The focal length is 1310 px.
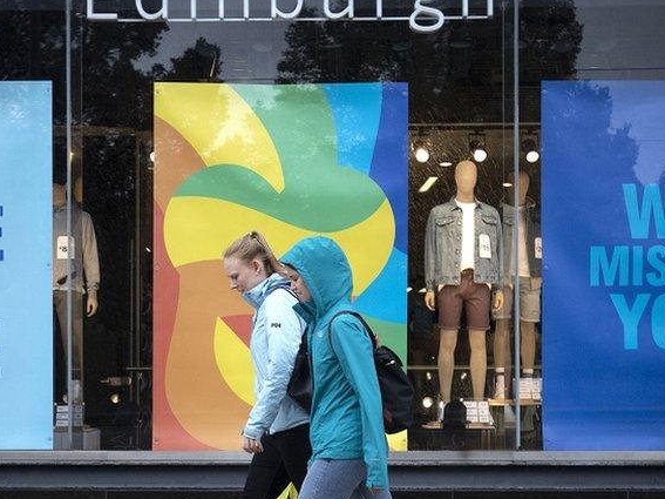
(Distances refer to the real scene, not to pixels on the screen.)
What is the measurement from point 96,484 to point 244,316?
1.53m

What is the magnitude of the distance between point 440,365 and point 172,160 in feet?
7.82

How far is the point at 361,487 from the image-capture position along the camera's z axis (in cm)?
606

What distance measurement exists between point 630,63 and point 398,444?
314 centimetres

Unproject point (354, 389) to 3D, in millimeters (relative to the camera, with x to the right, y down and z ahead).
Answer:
(98, 616, 5762)

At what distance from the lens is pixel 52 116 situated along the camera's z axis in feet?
29.9

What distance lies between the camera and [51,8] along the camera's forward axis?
9.15 meters

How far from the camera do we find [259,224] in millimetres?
9155

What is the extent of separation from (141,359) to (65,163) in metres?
1.48

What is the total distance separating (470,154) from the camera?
934 cm

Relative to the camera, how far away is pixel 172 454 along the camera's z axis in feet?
29.4

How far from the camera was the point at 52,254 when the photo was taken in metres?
9.08

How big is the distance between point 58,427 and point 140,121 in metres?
2.22

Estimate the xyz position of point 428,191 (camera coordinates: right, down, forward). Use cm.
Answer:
(68, -41, 927)

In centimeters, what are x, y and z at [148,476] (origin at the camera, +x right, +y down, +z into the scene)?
(-126, 155, 887)

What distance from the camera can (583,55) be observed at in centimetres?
934

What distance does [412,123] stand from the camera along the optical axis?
9.28m

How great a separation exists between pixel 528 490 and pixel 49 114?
4188mm
